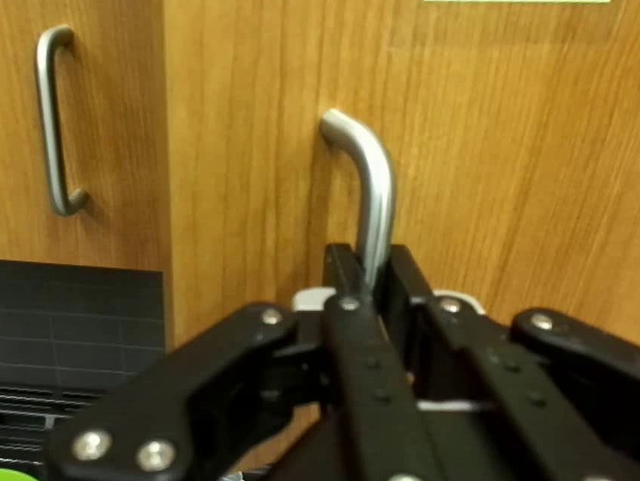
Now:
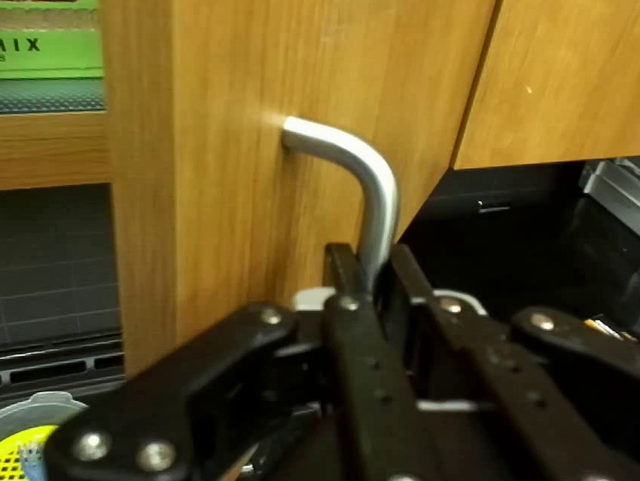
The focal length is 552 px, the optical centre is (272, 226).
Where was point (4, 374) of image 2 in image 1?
hidden
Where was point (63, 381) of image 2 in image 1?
hidden
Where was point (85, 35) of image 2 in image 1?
hidden
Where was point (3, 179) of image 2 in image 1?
hidden
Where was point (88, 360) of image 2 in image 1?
hidden
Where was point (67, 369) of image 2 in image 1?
hidden
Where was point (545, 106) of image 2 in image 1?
out of view
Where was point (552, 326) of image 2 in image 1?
on the gripper
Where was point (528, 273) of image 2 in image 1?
out of view
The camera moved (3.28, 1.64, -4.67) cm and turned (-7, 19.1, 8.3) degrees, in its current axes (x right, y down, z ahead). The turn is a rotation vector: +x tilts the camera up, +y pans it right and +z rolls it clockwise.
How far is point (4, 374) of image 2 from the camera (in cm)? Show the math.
In image 1: hidden, so can't triangulate
Estimated depth ~ 76.9 cm
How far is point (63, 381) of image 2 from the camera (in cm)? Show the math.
In image 1: hidden, so can't triangulate
Estimated depth ~ 77.7 cm
